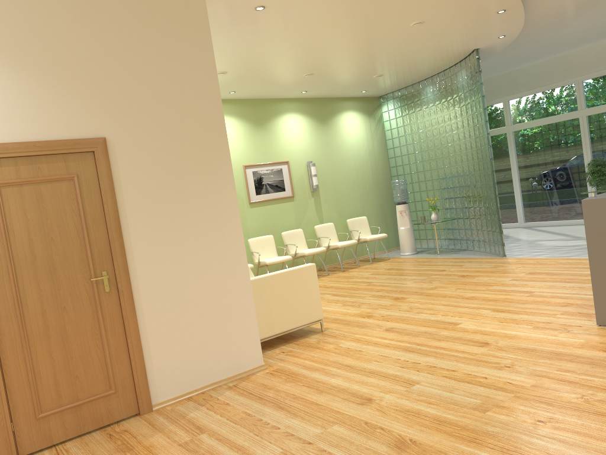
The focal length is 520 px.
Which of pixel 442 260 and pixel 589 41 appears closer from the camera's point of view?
pixel 442 260

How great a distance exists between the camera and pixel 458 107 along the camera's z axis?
368 inches

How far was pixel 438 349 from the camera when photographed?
4.46m

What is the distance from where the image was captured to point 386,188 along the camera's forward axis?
11.4 m

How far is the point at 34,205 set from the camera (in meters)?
3.65

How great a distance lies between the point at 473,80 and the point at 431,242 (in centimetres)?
347

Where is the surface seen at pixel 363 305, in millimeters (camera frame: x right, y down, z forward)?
(750, 980, 6557)

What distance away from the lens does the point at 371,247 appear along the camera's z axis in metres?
11.1

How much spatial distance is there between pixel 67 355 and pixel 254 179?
605 centimetres

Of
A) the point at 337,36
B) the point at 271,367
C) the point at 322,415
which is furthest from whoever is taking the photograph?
the point at 337,36

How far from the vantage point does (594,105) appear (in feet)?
34.2

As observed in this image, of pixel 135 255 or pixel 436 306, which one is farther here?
pixel 436 306

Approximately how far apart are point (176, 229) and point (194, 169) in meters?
0.53

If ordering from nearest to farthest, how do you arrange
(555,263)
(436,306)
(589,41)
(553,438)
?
1. (553,438)
2. (436,306)
3. (555,263)
4. (589,41)

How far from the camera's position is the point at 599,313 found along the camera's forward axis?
4.42 meters

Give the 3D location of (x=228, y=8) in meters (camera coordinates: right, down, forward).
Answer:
(-0.71, -2.10, 5.05)

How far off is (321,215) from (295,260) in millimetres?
1068

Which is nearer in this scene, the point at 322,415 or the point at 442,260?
the point at 322,415

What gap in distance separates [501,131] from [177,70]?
31.7 feet

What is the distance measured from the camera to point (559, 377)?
353cm

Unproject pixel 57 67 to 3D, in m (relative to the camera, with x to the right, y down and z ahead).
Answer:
(-1.76, -1.14, 3.76)

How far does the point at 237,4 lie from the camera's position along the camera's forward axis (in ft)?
16.3

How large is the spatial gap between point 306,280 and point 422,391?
82.9 inches
